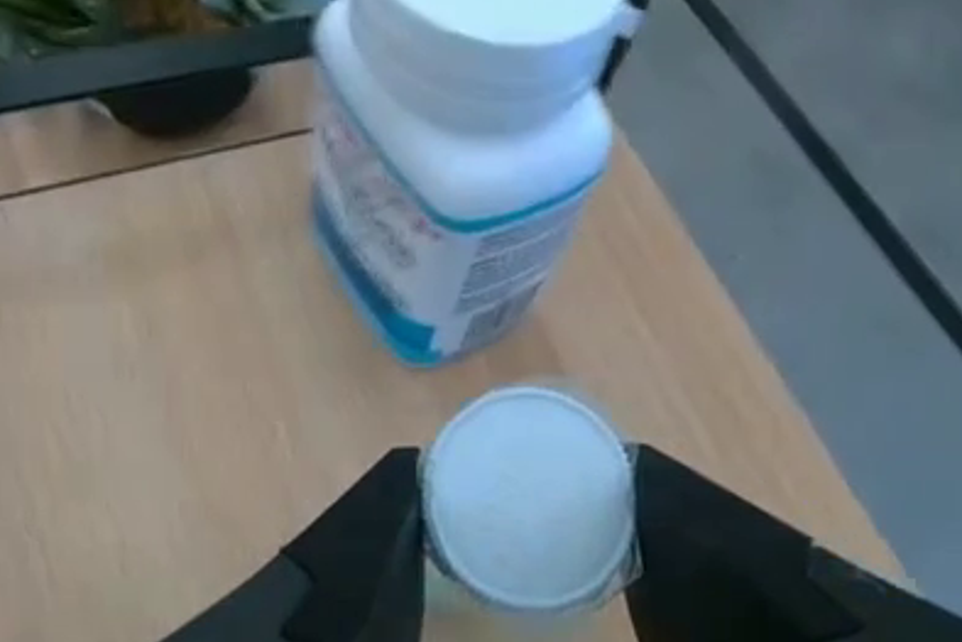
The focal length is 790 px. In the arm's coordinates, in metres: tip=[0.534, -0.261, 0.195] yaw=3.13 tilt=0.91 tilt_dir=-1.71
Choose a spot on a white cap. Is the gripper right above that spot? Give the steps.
White cap: pixel (525, 496)
Going straight down, the gripper lands at: (529, 480)
Error right in the image ~ -0.004 m
Error up in the image ~ -0.007 m
Image right, in the arm's axes = (cos(yaw), sin(yaw)) = (cos(3.13), sin(3.13)) = (-1.000, 0.012)
Image up, in the arm's axes = (-sin(yaw), cos(yaw)) = (-0.012, -1.000)
Move = error right * image right + error up * image up = -0.004 * (-1.000, 0.012) + (-0.007) * (-0.012, -1.000) = (0.004, 0.007) m
Target = tip + move = (0.534, -0.261) + (0.004, 0.007) = (0.538, -0.254) m
Length of the move = sqrt(0.004**2 + 0.007**2) = 0.008 m
Lined up (within 0.02 m)? 0.008 < 0.02, so yes
